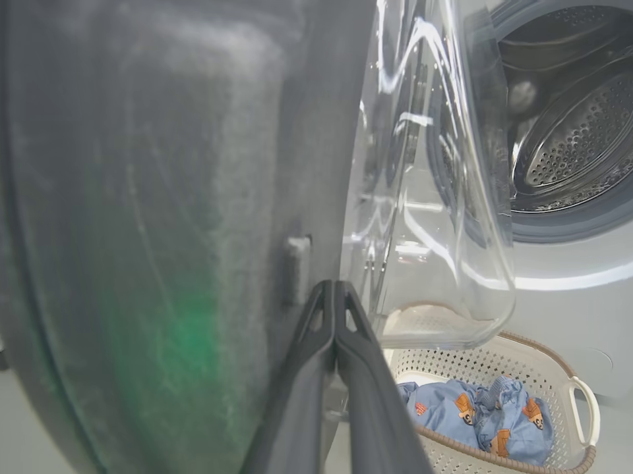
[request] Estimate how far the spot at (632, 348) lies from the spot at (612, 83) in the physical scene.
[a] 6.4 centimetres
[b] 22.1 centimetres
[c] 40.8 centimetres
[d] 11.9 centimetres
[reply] [c]
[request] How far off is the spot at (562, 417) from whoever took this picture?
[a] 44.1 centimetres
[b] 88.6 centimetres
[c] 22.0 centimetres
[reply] [a]
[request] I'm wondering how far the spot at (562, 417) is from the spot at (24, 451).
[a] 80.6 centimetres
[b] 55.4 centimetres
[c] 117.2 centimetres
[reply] [a]
